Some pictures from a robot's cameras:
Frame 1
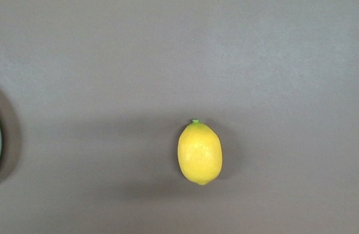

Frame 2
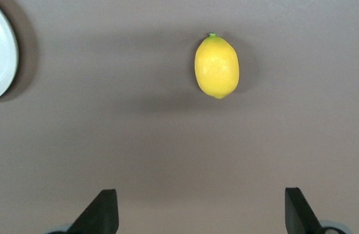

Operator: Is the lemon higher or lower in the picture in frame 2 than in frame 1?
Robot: higher
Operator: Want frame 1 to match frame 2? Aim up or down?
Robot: down
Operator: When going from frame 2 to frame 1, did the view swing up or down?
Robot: up
